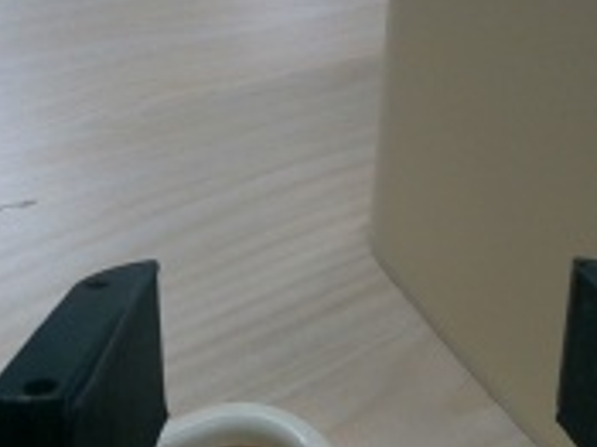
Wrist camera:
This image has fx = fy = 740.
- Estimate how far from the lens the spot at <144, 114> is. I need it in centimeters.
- About 32.8 centimeters.
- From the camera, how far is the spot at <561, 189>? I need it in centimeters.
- About 17.2 centimeters.
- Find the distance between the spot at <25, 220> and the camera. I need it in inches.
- About 10.7 inches.
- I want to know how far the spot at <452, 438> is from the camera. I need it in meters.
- About 0.210 meters.
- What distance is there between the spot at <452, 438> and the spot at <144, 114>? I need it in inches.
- About 7.7 inches.
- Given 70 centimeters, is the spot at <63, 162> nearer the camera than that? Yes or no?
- Yes.
